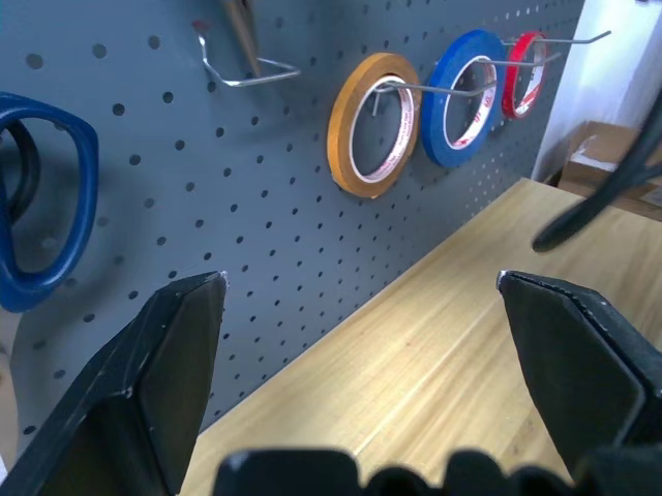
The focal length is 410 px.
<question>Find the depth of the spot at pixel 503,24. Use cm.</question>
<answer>Roughly 38.7 cm from the viewpoint.</answer>
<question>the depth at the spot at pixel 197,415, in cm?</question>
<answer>I'd say 8.2 cm.</answer>
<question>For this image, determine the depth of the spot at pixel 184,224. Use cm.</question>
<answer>Around 23.1 cm.</answer>
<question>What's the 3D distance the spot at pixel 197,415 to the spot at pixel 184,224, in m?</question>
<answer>Around 0.165 m.</answer>
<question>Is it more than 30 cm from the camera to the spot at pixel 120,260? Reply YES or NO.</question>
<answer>NO</answer>
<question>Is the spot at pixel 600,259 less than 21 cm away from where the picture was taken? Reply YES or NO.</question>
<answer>NO</answer>
